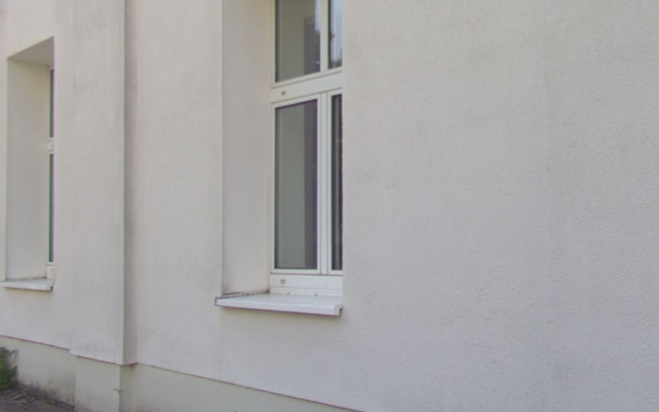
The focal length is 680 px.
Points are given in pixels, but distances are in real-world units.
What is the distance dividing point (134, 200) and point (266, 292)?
1.35 metres

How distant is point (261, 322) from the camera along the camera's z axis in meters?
4.69

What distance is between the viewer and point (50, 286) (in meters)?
6.31

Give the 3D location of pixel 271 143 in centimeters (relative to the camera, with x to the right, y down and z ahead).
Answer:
(-39, -42, 484)

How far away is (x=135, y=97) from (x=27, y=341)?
108 inches

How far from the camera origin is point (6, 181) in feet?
24.0

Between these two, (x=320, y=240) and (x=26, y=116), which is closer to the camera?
(x=320, y=240)

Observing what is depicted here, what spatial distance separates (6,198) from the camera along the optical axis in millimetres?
7303

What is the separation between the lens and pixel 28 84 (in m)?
7.54

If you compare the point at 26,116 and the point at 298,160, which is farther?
the point at 26,116

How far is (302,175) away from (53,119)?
105 inches

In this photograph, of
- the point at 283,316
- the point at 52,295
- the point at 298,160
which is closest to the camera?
the point at 283,316

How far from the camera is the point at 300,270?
5.02 meters

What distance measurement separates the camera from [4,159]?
24.2ft

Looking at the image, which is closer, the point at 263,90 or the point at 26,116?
the point at 263,90

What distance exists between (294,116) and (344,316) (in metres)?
1.38

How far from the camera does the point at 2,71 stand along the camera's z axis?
7.38 m

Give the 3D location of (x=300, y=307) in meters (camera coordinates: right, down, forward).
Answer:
(-0.18, 0.65, 4.51)

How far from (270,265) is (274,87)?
1210mm

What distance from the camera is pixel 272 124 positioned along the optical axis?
4.83m

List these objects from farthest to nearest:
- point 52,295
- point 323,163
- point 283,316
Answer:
point 52,295
point 283,316
point 323,163

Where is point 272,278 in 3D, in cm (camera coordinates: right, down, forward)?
(-37, 49, 475)

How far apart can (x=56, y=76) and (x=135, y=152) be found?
2777 mm
